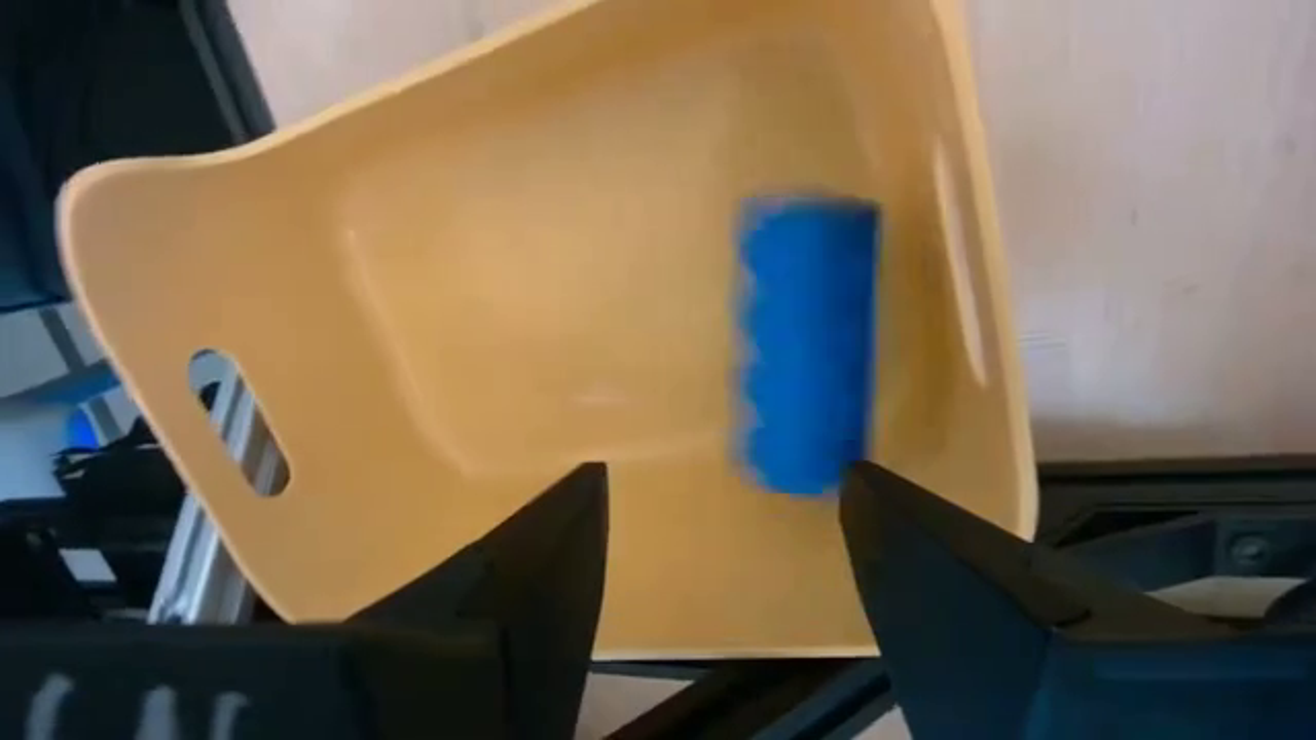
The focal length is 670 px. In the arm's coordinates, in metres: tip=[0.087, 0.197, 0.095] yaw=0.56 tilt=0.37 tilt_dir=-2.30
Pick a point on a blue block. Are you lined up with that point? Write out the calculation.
Blue block: at (809, 344)
Where the gripper would land: (789, 355)
Gap right in the picture ≈ 0.004 m
Gap up in the picture ≈ 0.003 m
Picture right, in the arm's axes = (cos(yaw), sin(yaw)) = (cos(0.56), sin(0.56)) = (0.847, 0.531)
Picture up, in the arm's axes = (-sin(yaw), cos(yaw)) = (-0.531, 0.847)
Move = gap right × picture right + gap up × picture up = 0.004 × (0.847, 0.531) + 0.003 × (-0.531, 0.847) = (0.002, 0.005) m
Target = tip + move = (0.087, 0.197) + (0.002, 0.005) = (0.089, 0.202) m
Distance to move = √(0.002² + 0.005²) = 0.005 m
Lined up (within 0.02 m)? 0.005 < 0.02, so yes
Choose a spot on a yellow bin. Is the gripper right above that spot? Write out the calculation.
Yellow bin: at (515, 268)
Where the gripper would land: (789, 355)
Gap right in the picture ≈ -0.093 m
Gap up in the picture ≈ 0.002 m
Picture right, in the arm's axes = (cos(yaw), sin(yaw)) = (cos(0.56), sin(0.56)) = (0.847, 0.531)
Picture up, in the arm's axes = (-sin(yaw), cos(yaw)) = (-0.531, 0.847)
Move = gap right × picture right + gap up × picture up = -0.093 × (0.847, 0.531) + 0.002 × (-0.531, 0.847) = (-0.080, -0.048) m
Target = tip + move = (0.087, 0.197) + (-0.080, -0.048) = (0.007, 0.149) m
Distance to move = √((-0.080)² + (-0.048)²) = 0.093 m
Lined up (within 0.02 m)? 0.093 ≥ 0.02, so no
